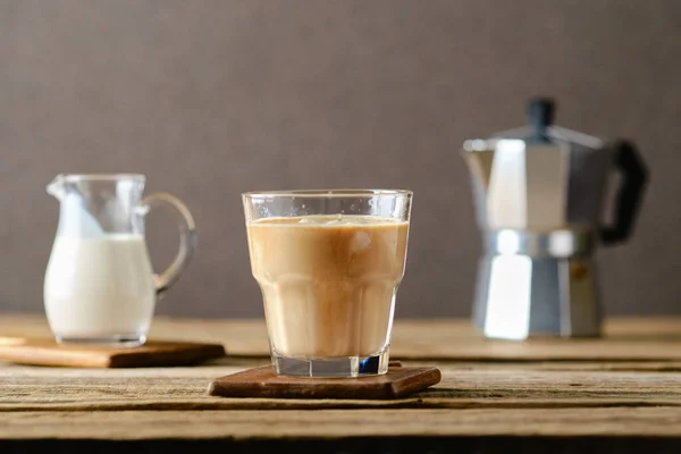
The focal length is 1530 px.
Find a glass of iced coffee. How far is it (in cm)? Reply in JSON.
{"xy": [329, 276], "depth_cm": 82.2}
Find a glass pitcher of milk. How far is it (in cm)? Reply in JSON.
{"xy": [108, 259], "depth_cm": 101.0}
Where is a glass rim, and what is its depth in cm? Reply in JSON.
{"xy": [324, 193], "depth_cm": 82.7}
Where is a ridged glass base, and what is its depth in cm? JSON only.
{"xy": [331, 366], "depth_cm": 82.0}
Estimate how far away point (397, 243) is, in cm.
84.2
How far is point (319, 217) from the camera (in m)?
0.824
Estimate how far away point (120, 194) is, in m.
1.021
